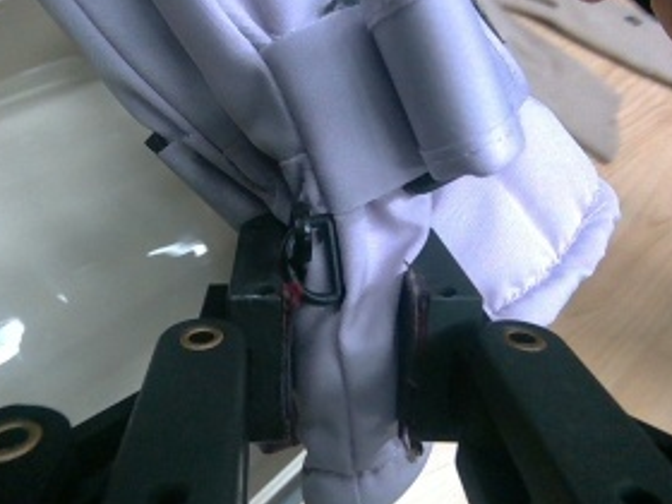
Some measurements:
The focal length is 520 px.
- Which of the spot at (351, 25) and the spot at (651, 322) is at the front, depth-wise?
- the spot at (351, 25)
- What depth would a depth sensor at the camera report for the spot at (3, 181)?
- 25.9cm
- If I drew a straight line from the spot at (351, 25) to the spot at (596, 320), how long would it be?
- 33.4cm
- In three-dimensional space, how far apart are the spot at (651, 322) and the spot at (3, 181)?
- 41.0cm
